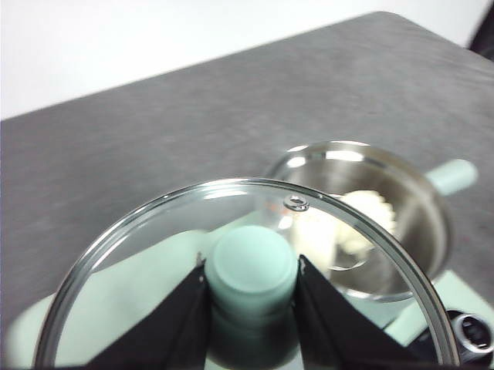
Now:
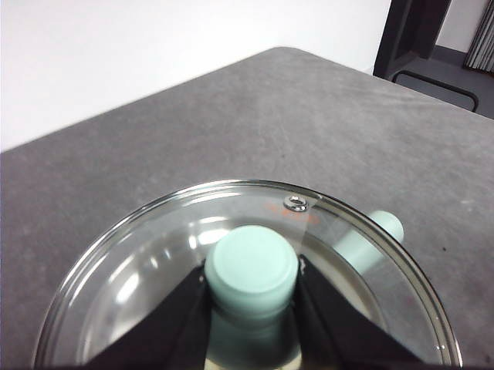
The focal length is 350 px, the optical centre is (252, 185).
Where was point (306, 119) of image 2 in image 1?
[398, 84]
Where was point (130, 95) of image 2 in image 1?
[245, 44]
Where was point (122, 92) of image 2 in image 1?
[240, 39]
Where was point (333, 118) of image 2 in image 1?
[424, 86]
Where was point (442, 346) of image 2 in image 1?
moved
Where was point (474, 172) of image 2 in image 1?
out of view
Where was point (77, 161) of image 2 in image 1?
[206, 93]
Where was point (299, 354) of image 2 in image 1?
moved
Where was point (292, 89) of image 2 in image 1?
[389, 54]
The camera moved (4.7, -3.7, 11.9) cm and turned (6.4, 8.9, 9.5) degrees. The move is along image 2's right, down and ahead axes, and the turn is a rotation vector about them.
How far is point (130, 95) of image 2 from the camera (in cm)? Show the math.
Match in image 1: (245, 44)
Lens distortion: small
Corrected for the turn = (245, 44) rotated by (-6.4, -8.9, -9.5) degrees = (172, 93)
Parallax in x = 172 - 130 = 42 px
Pixels from centre = 172 - 252 = -80 px
Depth = (focal length * move right - pixels from centre * move ahead) / parallax = (350 * 4.7 - (-80) * 11.9) / 42 = (1645 - (-952)) / 42 = 2597 / 42 = 61.8 cm
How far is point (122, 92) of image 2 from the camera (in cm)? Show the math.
Match in image 1: (240, 39)
Lens distortion: small
Corrected for the turn = (240, 39) rotated by (-6.4, -8.9, -9.5) degrees = (166, 89)
Parallax in x = 166 - 122 = 44 px
Pixels from centre = 166 - 252 = -86 px
Depth = (focal length * move right - pixels from centre * move ahead) / parallax = (350 * 4.7 - (-86) * 11.9) / 44 = (1645 - (-1023.4)) / 44 = 2668.4 / 44 = 60.6 cm
